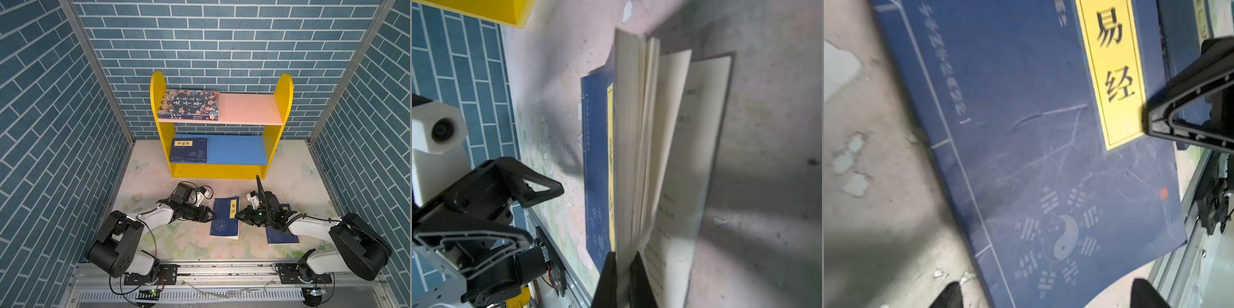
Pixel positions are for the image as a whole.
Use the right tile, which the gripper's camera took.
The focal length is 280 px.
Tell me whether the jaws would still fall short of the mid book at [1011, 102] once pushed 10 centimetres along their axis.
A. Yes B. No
B. No
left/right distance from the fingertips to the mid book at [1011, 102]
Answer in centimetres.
Left by 1.3 centimetres.
